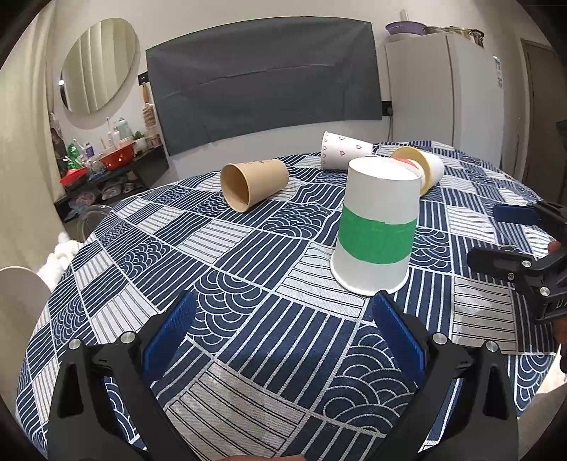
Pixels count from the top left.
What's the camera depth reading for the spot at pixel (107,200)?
74.4 cm
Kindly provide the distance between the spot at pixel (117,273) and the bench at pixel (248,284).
18.8 cm
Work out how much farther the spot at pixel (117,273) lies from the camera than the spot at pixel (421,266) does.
4.7 cm
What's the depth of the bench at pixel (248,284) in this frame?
18.8 cm
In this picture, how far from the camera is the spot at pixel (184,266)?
21.6 cm
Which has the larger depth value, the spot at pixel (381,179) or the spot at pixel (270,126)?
the spot at pixel (270,126)
